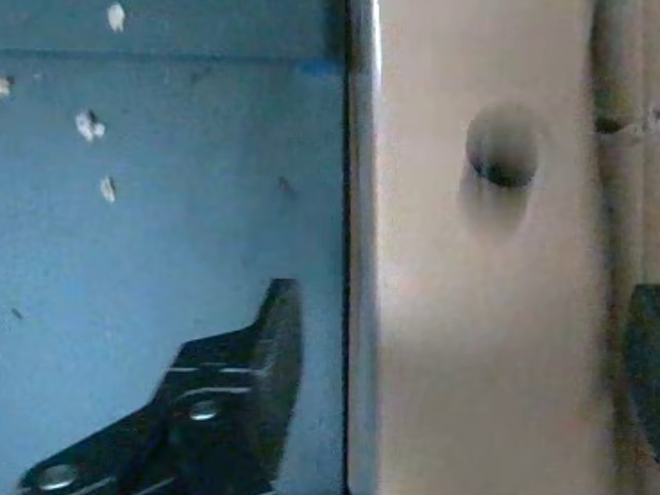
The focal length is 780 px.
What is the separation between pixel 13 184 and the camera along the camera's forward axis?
28.9cm

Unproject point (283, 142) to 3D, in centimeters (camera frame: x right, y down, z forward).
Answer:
(-1.6, -3.8, 29.0)

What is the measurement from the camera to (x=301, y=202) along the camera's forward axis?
0.293m

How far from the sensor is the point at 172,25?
27.5cm

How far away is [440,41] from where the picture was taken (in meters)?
0.156

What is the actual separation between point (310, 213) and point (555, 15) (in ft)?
0.493

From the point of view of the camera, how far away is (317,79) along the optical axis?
288 millimetres

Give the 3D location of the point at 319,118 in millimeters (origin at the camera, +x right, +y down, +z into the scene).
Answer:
(-3, -47, 290)

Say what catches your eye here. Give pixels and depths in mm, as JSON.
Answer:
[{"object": "cardboard box", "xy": [480, 295], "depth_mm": 155}]

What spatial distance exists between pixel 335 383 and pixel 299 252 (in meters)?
0.052

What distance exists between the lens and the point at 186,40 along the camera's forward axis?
0.276m

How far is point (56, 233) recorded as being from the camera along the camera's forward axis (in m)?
0.291

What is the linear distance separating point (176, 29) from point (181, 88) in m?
0.021

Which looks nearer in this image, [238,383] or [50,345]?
[238,383]

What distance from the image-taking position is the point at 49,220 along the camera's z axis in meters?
0.290

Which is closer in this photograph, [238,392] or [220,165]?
[238,392]

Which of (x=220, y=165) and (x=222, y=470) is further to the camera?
(x=220, y=165)

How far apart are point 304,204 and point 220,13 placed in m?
0.072
